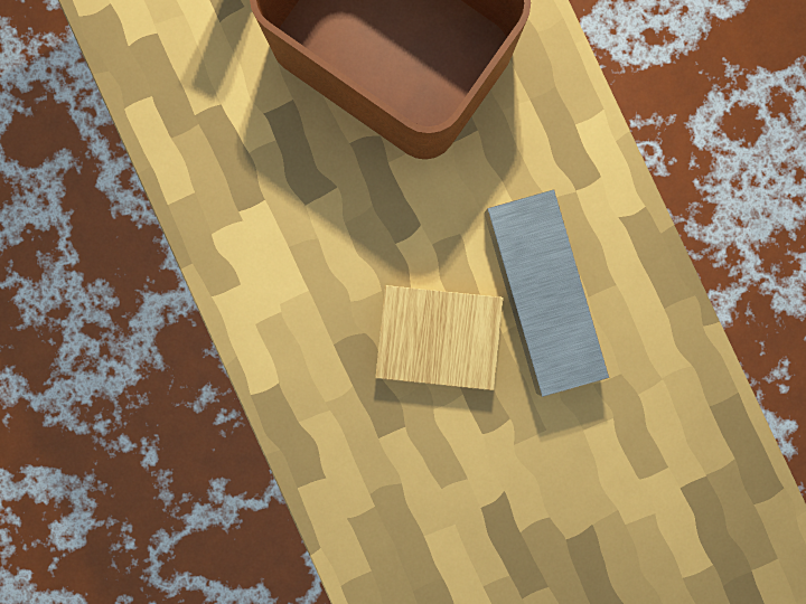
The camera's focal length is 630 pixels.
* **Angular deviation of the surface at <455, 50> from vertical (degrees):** 90 deg
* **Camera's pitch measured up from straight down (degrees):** 1 deg
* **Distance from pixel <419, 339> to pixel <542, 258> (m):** 0.16 metres
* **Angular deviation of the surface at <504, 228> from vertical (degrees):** 90 deg
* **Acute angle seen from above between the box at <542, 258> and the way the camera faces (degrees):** 15 deg
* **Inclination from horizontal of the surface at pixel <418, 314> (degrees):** 0 deg
